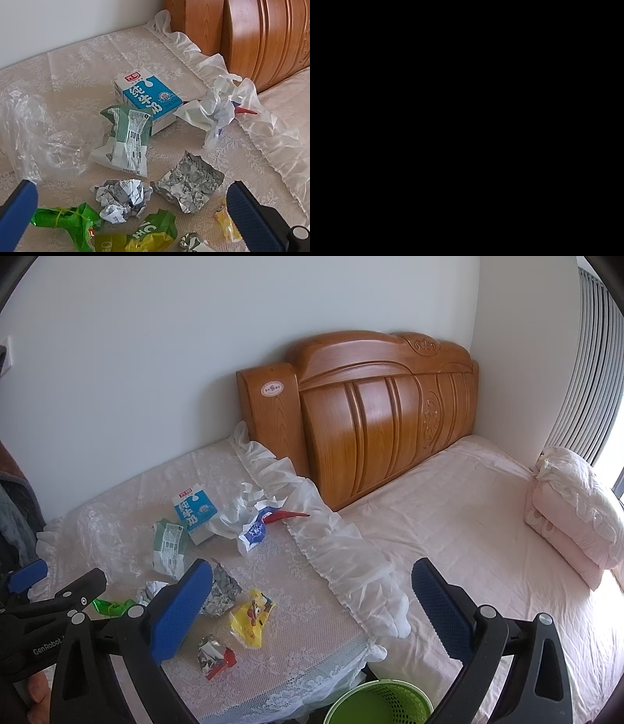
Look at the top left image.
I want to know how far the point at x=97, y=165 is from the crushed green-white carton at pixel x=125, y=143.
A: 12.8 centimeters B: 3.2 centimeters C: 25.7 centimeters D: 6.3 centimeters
D

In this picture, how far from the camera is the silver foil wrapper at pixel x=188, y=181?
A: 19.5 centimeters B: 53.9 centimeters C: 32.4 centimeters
C

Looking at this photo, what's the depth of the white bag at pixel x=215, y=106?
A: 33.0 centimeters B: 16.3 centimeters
A

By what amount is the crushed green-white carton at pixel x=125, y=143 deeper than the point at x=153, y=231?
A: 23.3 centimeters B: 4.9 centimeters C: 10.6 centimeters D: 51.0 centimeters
B

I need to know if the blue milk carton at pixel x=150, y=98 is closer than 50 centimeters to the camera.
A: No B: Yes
B

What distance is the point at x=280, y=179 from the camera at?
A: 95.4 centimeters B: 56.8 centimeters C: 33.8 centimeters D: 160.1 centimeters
C

